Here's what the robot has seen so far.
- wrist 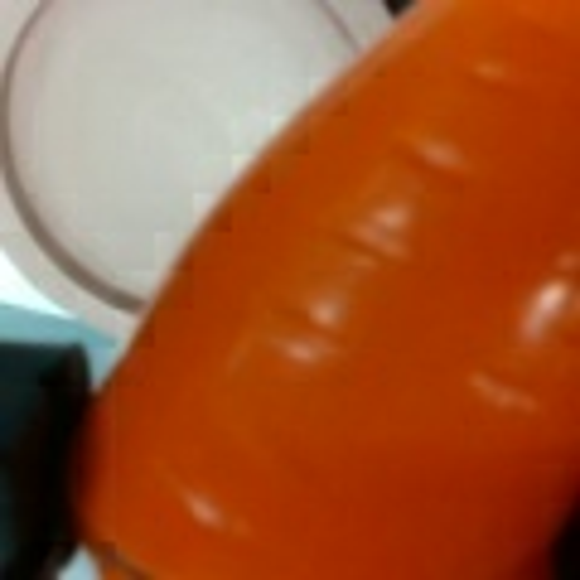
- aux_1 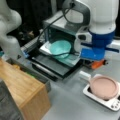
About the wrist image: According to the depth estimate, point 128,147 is 0.225 metres from the camera.
